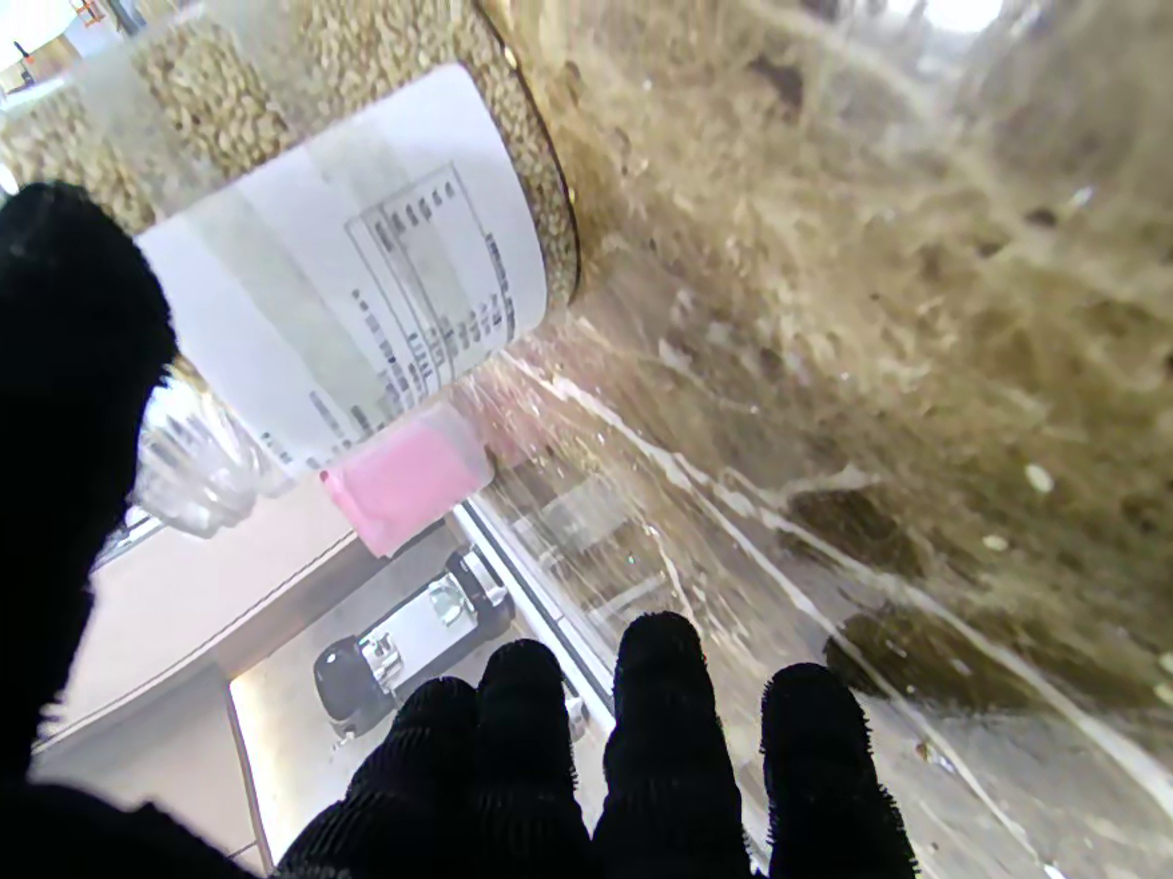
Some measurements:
Operator: The white label width?
Robot: 6 centimeters
Operator: The white label at column 352, row 271 to the jar at column 305, row 142, how far?
Robot: 2 centimeters
Operator: Where along the depth axis is the jar at column 305, row 142, counting from the camera?
Robot: 11 centimeters
